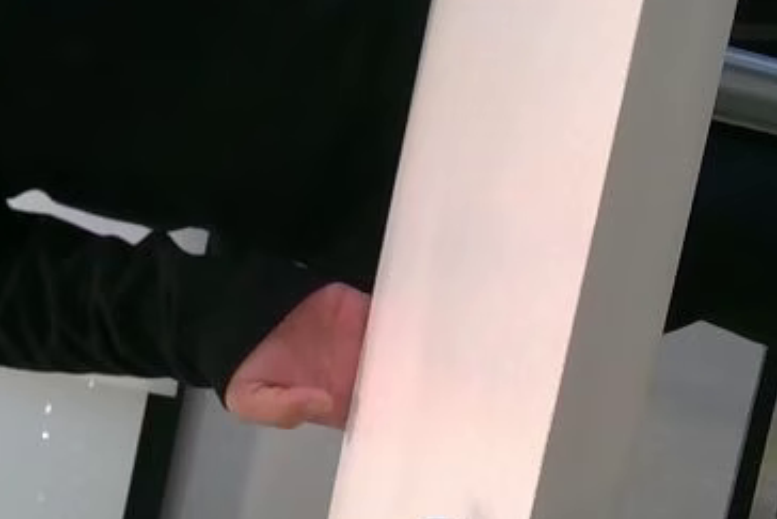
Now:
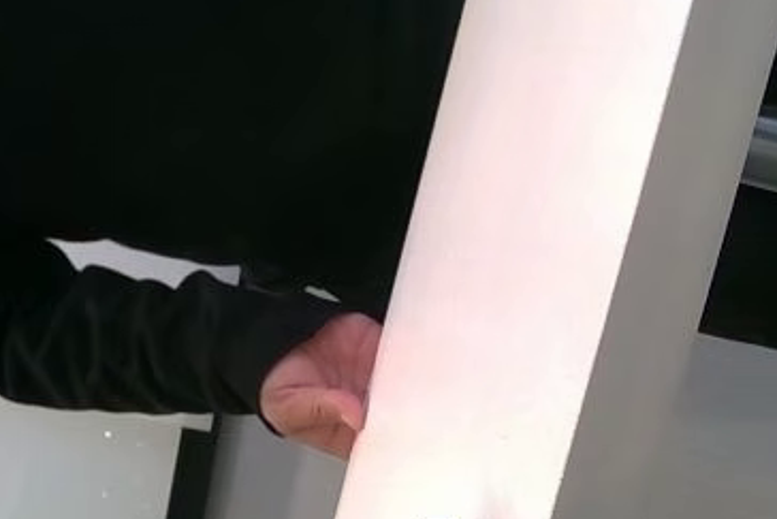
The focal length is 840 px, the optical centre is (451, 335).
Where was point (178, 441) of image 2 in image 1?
[143, 406]
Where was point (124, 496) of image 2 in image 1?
[91, 458]
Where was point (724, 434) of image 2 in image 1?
[651, 404]
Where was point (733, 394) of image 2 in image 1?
[658, 367]
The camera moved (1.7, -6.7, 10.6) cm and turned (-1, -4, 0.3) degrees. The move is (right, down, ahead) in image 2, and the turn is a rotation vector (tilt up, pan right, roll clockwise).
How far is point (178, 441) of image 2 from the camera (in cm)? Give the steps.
Same point in image 1: (143, 406)
Lens distortion: small
Corrected for the turn = (143, 406) rotated by (1, 4, -0.3) degrees = (209, 391)
Shift in y = 391 - 441 = -50 px
Pixels from centre = 391 - 335 = 56 px
Depth = (focal length * move down - pixels from centre * move ahead) / shift = (840 * (-6.7) - 56 * 10.6) / (-50) = (-5628 - 593.6) / (-50) = -6221.6 / (-50) = 124.4 cm
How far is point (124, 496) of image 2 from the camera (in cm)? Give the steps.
Same point in image 1: (91, 458)
Lens distortion: small
Corrected for the turn = (91, 458) rotated by (1, 4, -0.3) degrees = (160, 442)
Shift in y = 442 - 496 = -54 px
Pixels from centre = 442 - 335 = 107 px
Depth = (focal length * move down - pixels from centre * move ahead) / shift = (840 * (-6.7) - 107 * 10.6) / (-54) = (-5628 - 1134.2) / (-54) = -6762.2 / (-54) = 125.2 cm
